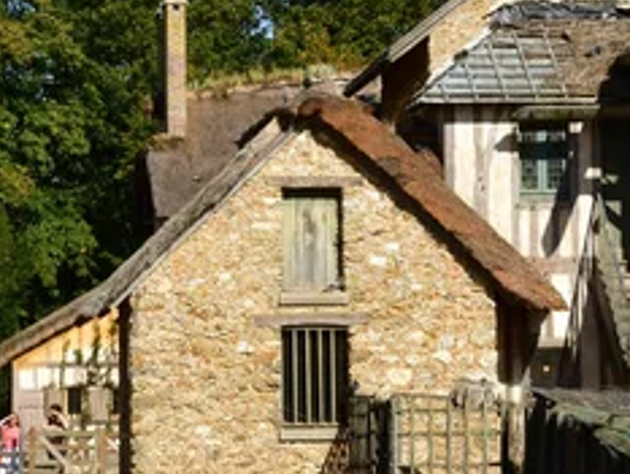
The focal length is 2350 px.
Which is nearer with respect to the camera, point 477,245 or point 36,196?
point 477,245

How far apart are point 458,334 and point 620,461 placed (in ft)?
25.7

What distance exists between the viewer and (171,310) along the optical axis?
30.6 m

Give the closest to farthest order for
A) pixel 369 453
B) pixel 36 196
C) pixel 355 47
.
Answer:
pixel 369 453 → pixel 36 196 → pixel 355 47

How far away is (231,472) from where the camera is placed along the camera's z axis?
1198 inches

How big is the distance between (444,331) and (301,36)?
118 feet

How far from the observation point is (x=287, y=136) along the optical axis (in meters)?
30.7

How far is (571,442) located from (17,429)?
50.2 feet

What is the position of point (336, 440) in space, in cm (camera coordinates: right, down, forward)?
(28, 262, 3038)

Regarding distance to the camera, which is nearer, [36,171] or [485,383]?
[485,383]

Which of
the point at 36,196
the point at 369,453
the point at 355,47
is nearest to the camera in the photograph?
the point at 369,453

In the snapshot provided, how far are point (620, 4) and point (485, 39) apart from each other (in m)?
3.84

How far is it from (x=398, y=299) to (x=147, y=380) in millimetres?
3473

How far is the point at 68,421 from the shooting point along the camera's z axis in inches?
1704

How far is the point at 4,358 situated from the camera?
130 feet

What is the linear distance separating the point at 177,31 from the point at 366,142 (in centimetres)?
2043

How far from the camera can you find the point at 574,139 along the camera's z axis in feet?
111

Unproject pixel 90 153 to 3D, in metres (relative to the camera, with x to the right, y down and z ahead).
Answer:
(-5.45, -2.03, 57.05)

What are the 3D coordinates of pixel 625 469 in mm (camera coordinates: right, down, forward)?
(3051, 2282, 23079)

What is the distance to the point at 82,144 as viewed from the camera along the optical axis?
5561 cm

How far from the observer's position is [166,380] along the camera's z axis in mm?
30415

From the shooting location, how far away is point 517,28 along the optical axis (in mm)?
35332
